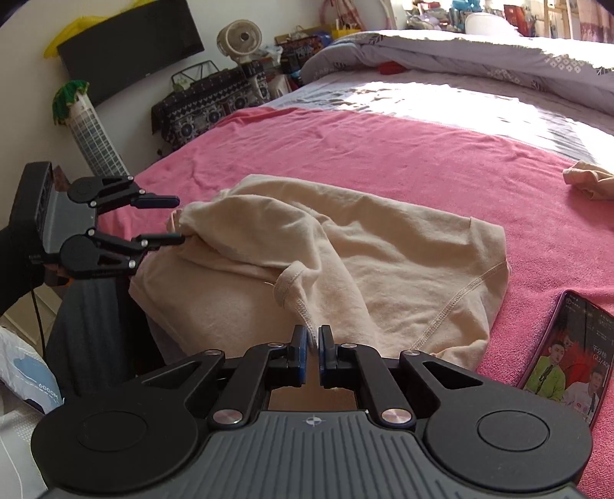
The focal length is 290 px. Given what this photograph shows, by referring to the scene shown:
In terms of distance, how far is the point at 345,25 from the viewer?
6.059ft

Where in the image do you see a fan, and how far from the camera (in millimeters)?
(240,38), 1277 millimeters

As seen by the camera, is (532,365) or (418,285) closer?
(532,365)

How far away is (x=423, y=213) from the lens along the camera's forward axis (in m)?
0.259

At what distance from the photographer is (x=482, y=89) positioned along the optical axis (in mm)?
648

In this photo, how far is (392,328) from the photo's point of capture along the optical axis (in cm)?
20.1

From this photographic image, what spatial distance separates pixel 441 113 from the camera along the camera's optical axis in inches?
21.83

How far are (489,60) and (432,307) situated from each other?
1.021 meters

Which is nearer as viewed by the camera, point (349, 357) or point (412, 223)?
point (349, 357)

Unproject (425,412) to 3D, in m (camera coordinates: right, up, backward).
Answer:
(0.030, -0.039, -0.064)

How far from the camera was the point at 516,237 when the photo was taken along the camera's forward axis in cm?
25.8

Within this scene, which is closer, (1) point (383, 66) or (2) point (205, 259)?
(2) point (205, 259)

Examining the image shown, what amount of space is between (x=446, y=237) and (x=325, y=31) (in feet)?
8.029

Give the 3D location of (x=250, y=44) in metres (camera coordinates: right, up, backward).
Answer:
(-0.381, 1.345, -1.338)

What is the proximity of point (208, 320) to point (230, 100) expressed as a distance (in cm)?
176.3

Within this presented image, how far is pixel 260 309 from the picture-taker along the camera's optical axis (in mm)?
260

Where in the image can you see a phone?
(568, 353)

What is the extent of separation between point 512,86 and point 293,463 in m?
1.111

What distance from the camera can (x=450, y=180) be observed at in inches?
14.02
